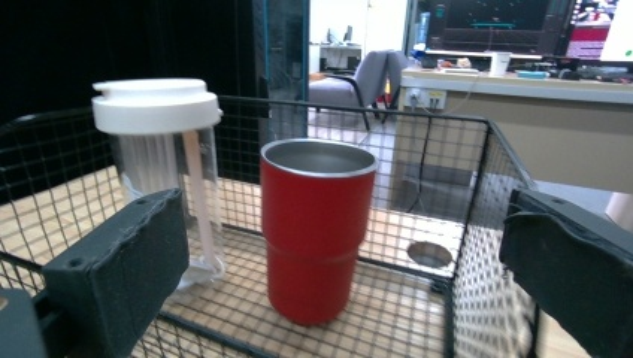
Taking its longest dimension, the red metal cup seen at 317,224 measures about 14.9 cm.
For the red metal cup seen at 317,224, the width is 7.3 cm.
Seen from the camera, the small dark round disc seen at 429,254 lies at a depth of 36.3 cm.
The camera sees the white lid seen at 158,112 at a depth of 21.1 cm.
